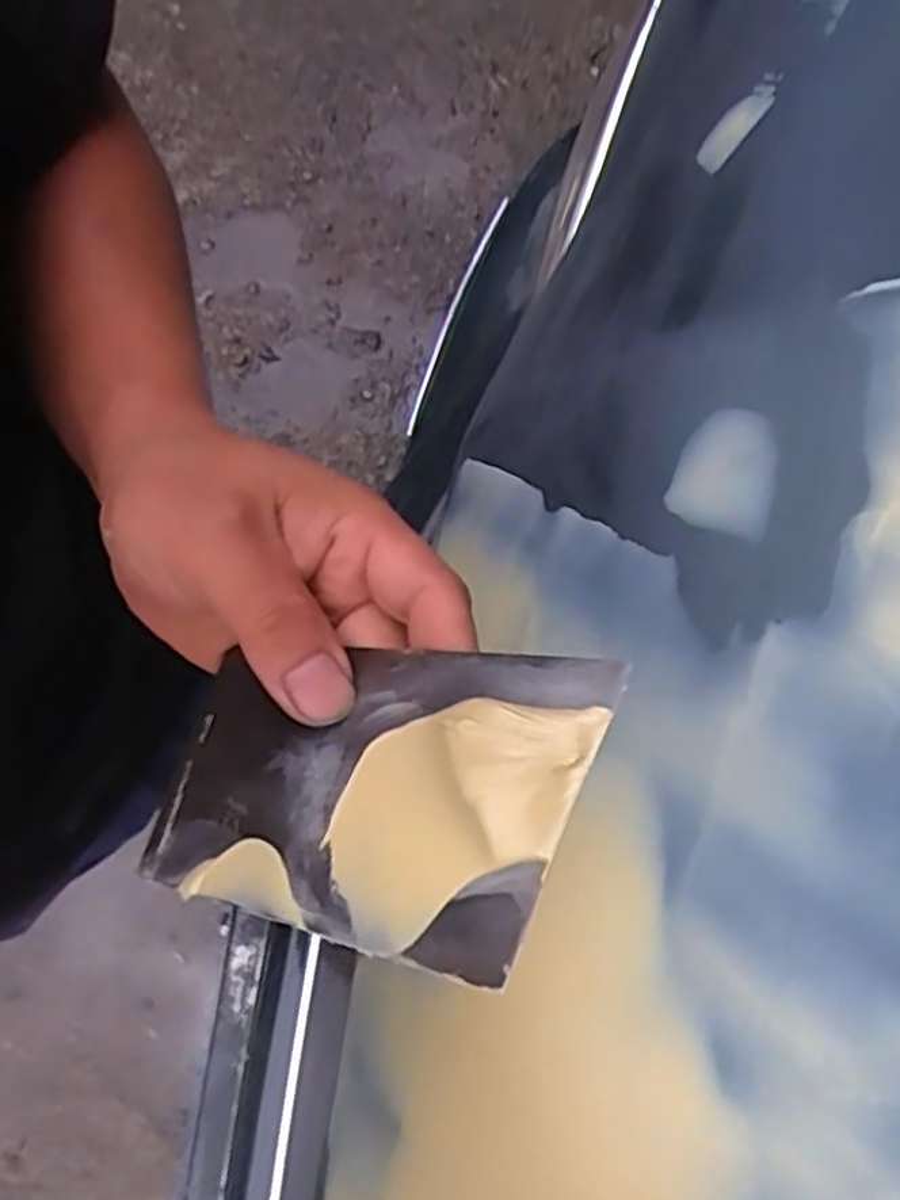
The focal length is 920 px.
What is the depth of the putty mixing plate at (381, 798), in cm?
22.9
